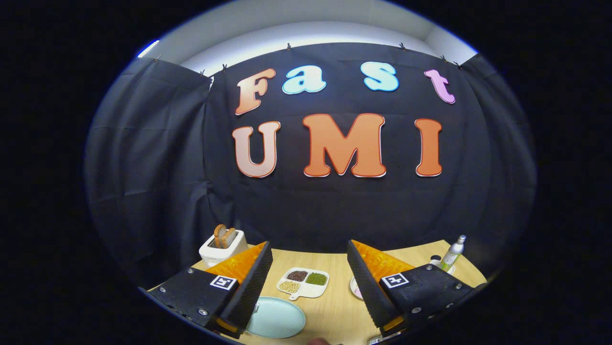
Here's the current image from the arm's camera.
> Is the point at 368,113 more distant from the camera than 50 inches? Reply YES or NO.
NO
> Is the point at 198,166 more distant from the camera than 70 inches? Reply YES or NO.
NO
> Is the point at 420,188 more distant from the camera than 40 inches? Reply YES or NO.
NO
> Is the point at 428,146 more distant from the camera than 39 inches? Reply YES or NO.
NO
